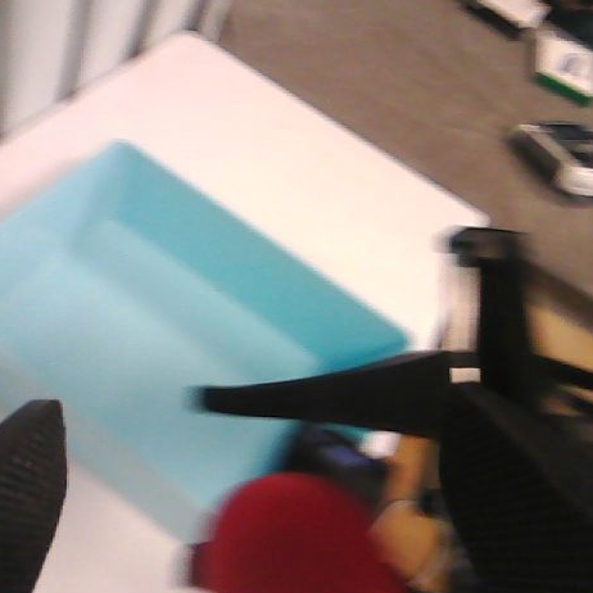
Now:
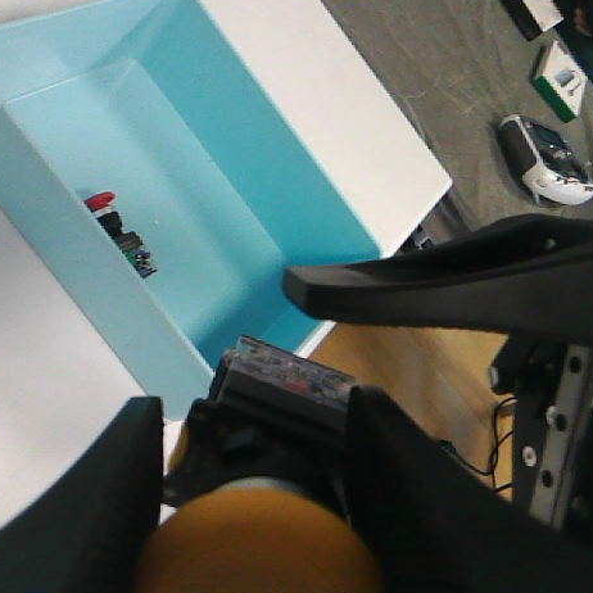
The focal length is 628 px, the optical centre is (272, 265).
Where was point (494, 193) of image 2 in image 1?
[532, 210]
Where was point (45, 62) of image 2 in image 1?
[19, 261]
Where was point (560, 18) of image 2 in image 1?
[543, 8]
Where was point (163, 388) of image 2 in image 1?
hidden
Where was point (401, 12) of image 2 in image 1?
[372, 68]
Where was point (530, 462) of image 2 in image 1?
moved
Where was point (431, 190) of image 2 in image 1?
hidden
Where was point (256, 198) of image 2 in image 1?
[268, 313]
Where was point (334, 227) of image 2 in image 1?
[353, 320]
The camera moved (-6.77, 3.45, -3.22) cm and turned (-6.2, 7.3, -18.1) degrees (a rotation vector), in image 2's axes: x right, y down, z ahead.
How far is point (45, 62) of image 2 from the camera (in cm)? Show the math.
Match in image 1: (19, 261)
Lens distortion: small
Corrected for the turn = (19, 261) rotated by (6.2, -7.3, 18.1) degrees = (-56, 93)
Disparity in x = -56 - 45 = -101 px
Pixels from centre = -56 - 272 = -328 px
Depth = (focal length × move right - pixels from centre × move ahead) / disparity = (628 × (-6.77) - (-328) × (-3.22)) / (-101) = (-4251.56 - 1056.16) / (-101) = -5307.72 / (-101) = 52.6 cm
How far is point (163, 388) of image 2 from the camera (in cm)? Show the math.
Match in image 1: hidden, so can't triangulate
Depth ≈ 48.4 cm
